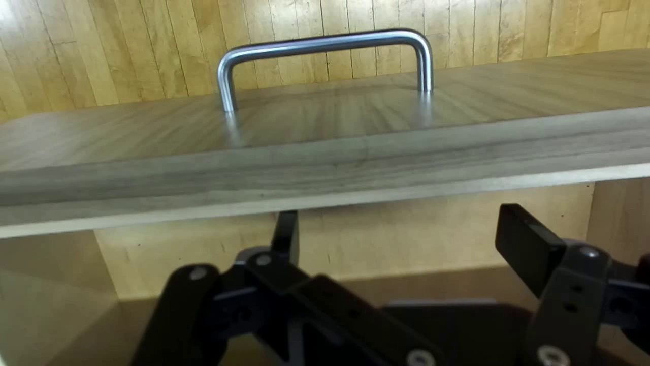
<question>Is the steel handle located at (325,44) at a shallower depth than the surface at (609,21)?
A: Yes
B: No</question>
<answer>A: Yes</answer>
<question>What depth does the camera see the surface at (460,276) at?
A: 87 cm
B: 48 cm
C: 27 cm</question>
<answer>C: 27 cm</answer>
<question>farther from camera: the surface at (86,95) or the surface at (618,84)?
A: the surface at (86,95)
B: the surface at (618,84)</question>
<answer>A: the surface at (86,95)</answer>
